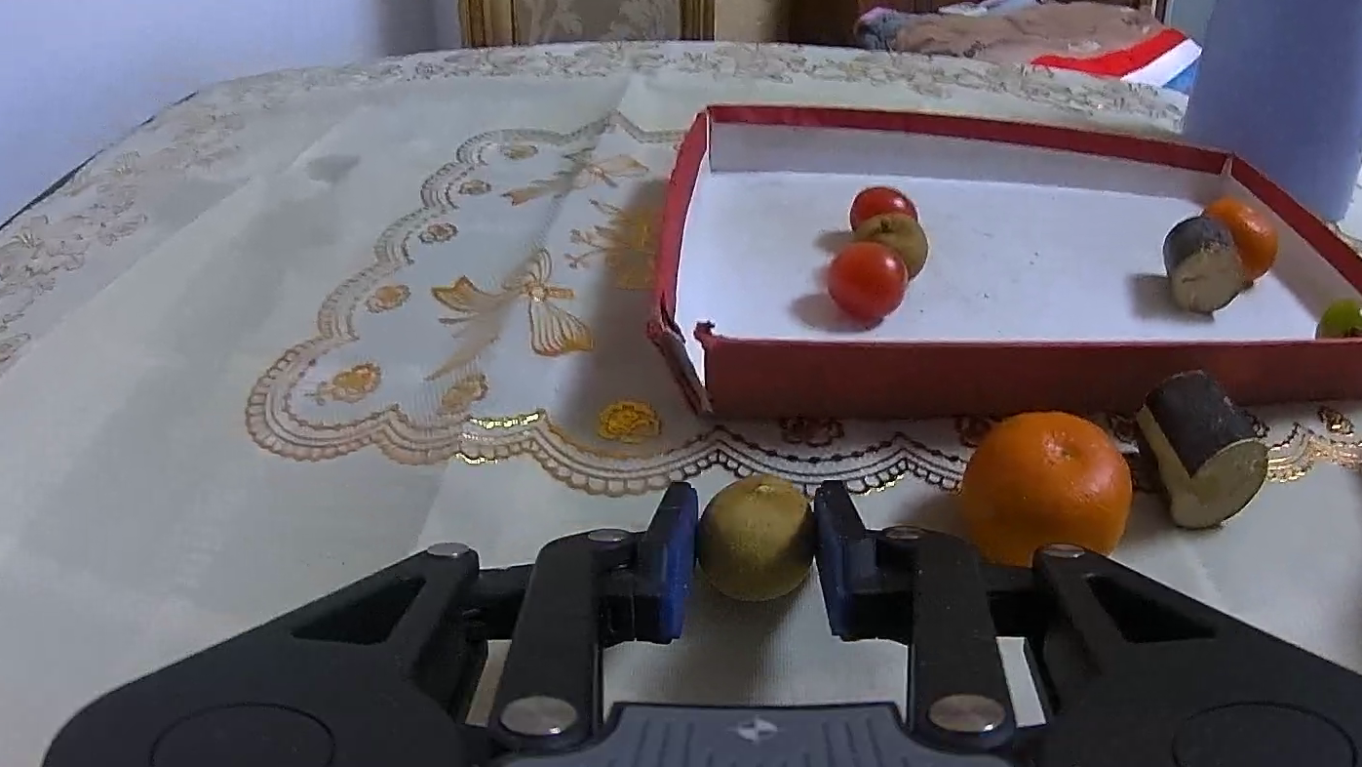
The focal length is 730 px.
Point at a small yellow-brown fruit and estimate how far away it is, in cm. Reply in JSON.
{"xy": [758, 536], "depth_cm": 13.7}
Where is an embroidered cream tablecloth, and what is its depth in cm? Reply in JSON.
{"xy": [372, 282], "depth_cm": 26.9}
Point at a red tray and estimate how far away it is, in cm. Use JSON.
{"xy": [1055, 370], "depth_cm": 20.0}
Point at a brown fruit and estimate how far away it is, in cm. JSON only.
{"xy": [894, 240], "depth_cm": 26.6}
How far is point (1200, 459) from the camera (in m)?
0.167
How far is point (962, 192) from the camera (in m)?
0.358
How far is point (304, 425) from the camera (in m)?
0.199
